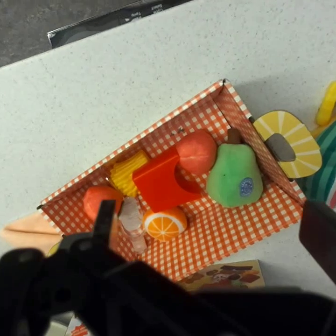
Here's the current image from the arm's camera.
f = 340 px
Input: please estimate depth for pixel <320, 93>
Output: 43 centimetres
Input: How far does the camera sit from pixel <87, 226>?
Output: 45 centimetres
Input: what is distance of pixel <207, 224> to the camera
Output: 46 centimetres
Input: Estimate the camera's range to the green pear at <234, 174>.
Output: 41 centimetres
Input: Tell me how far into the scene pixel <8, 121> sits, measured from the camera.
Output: 47 centimetres
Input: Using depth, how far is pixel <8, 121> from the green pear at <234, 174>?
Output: 32 centimetres
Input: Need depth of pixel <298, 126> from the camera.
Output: 33 centimetres
